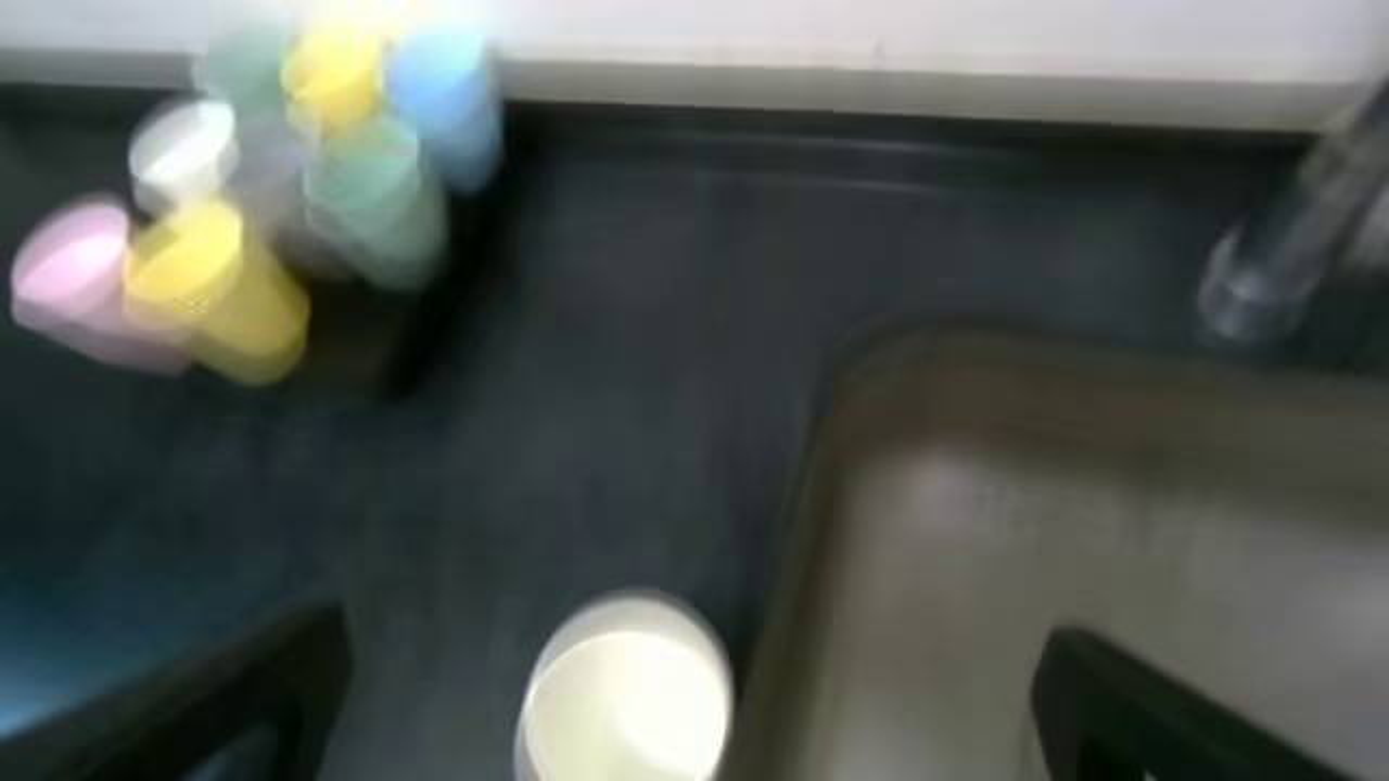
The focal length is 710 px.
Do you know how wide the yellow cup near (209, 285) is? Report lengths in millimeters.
81 millimeters
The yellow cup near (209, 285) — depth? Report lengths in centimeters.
43.4 centimeters
